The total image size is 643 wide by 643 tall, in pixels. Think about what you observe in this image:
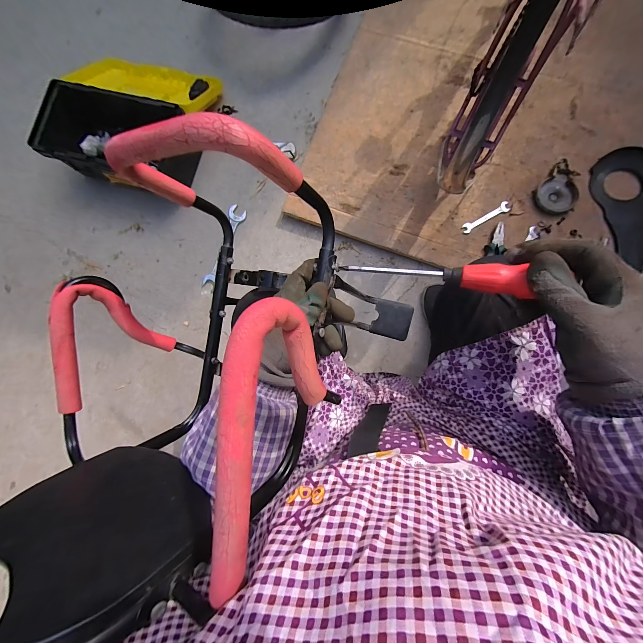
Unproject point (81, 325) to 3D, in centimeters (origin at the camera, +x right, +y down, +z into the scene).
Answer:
(-77.6, 1.4, 90.6)

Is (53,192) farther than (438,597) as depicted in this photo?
Yes

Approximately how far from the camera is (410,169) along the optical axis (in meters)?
0.852

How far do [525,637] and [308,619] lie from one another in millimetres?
94

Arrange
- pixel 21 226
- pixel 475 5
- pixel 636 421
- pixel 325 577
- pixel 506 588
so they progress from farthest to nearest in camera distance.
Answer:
pixel 21 226 → pixel 475 5 → pixel 636 421 → pixel 325 577 → pixel 506 588

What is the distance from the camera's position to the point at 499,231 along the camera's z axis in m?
0.797

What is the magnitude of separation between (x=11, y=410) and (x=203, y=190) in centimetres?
96.0

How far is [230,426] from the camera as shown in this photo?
6.55 inches

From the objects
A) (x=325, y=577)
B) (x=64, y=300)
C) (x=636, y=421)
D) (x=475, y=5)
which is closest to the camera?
(x=325, y=577)

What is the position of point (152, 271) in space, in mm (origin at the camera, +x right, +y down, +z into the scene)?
(-575, -171, 951)

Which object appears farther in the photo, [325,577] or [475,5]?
[475,5]

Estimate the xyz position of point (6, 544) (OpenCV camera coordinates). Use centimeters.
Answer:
(-25.1, 17.7, 22.3)

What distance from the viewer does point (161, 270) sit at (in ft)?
3.111

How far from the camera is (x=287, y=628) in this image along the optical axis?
13.7cm

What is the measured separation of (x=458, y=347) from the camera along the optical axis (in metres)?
0.400

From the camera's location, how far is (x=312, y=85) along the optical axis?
3.073ft

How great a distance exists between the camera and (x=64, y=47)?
1.094 meters

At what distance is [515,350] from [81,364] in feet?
3.845

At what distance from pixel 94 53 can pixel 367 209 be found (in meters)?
1.221

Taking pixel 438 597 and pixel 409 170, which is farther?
pixel 409 170

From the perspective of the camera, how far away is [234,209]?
36.59 inches

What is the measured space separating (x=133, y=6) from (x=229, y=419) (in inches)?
67.34

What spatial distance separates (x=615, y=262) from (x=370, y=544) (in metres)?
0.283
